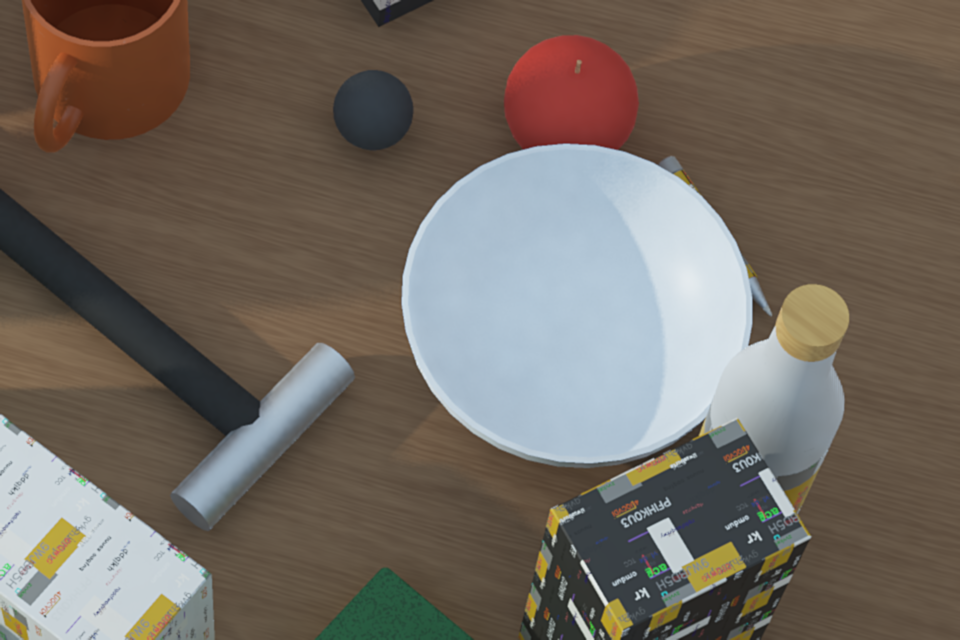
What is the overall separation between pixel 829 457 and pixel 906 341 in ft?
0.264

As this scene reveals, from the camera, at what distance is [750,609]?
134.4cm

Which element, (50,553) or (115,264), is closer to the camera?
(50,553)

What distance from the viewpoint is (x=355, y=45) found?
5.174ft

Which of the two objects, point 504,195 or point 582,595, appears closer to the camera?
point 582,595

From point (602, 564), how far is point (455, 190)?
0.283 meters

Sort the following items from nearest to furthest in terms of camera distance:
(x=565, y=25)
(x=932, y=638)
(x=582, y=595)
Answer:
(x=582, y=595), (x=932, y=638), (x=565, y=25)

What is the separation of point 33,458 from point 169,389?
0.130 metres

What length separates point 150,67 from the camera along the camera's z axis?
4.882ft

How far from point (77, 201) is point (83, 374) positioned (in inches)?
3.93

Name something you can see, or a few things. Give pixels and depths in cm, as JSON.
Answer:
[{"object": "hammer", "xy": [183, 369], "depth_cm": 146.2}, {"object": "mug", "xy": [105, 71], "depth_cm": 147.6}]

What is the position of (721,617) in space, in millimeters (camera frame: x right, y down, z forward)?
(111, 137, 1328)

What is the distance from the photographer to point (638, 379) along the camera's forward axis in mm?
1499

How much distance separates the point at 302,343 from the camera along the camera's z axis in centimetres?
150.0

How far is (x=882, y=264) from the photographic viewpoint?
1.543 meters

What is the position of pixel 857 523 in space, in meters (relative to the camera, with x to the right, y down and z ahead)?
(0.193, 0.104, 1.480)

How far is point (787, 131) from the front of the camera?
5.160ft

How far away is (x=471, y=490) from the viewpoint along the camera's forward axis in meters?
1.473
